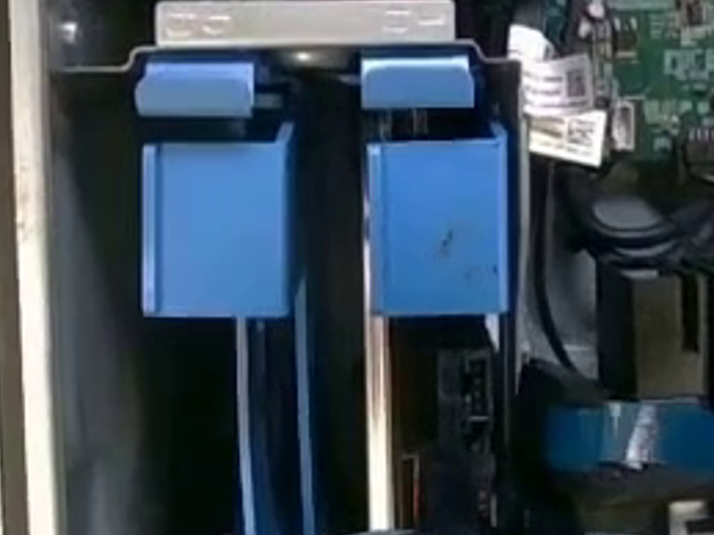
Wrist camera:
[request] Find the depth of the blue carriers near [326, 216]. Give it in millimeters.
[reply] 193mm or so.
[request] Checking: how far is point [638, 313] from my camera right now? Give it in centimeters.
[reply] It's roughly 22.8cm from the lens.
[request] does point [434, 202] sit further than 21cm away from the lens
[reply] no
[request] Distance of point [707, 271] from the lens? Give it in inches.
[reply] About 9.3in.
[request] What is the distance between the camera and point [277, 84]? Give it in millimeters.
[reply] 170mm or so.
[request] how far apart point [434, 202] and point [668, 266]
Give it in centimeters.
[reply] Just about 10.2cm.
